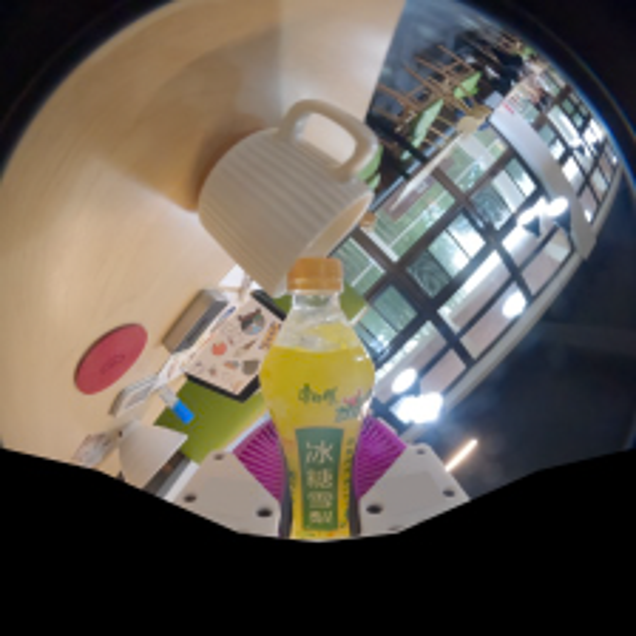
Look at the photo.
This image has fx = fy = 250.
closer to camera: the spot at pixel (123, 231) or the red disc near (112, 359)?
The spot at pixel (123, 231)
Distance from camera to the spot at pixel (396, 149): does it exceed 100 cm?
Yes
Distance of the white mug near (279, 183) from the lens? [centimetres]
Approximately 11.7 cm
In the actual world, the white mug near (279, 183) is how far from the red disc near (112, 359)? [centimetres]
Approximately 19.3 cm
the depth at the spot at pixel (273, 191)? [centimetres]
Approximately 11.8 cm
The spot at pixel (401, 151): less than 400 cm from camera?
Yes
